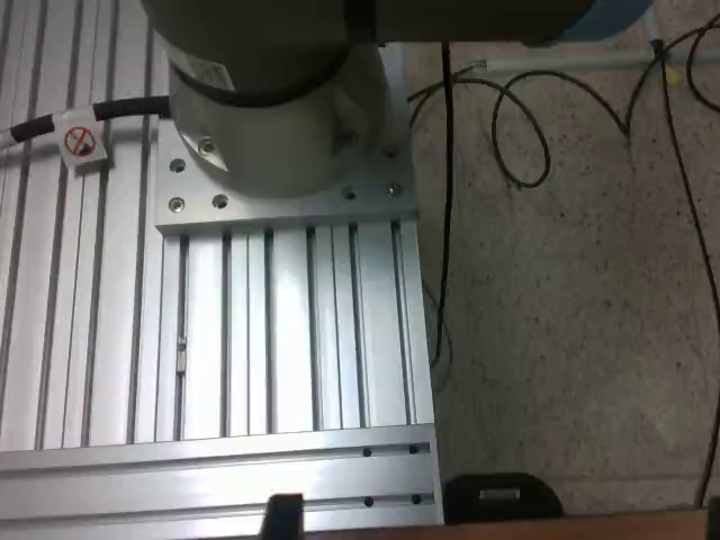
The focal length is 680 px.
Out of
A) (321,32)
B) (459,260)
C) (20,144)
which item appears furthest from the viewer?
(459,260)

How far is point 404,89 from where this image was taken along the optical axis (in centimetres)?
50.2

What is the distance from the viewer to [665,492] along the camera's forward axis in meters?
1.178

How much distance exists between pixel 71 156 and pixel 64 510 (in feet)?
0.788

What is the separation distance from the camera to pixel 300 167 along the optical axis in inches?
17.56

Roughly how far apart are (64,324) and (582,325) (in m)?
1.008

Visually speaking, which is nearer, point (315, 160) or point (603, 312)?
point (315, 160)

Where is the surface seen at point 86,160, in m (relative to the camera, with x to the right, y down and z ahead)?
(-0.196, -0.080, 0.498)

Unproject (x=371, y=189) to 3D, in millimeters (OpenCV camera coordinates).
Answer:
(9, -57, 475)

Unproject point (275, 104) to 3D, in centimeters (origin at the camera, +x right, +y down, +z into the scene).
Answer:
(-4.7, -9.5, 39.0)

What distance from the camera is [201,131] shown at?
0.443 m

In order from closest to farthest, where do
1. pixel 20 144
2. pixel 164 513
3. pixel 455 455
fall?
pixel 164 513 → pixel 20 144 → pixel 455 455

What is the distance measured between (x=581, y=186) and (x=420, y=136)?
0.336 metres

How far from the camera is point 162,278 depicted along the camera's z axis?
1.569ft

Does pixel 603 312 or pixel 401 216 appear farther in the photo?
pixel 603 312

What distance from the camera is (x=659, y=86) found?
1.433 metres

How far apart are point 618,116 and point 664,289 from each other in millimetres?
375

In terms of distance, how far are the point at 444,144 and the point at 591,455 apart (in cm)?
65.4

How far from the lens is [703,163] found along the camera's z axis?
139.2cm

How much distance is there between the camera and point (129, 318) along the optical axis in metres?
0.470

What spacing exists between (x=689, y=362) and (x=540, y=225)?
1.185ft

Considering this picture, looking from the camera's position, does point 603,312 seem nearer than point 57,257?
No

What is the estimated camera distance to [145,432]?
44.6 centimetres
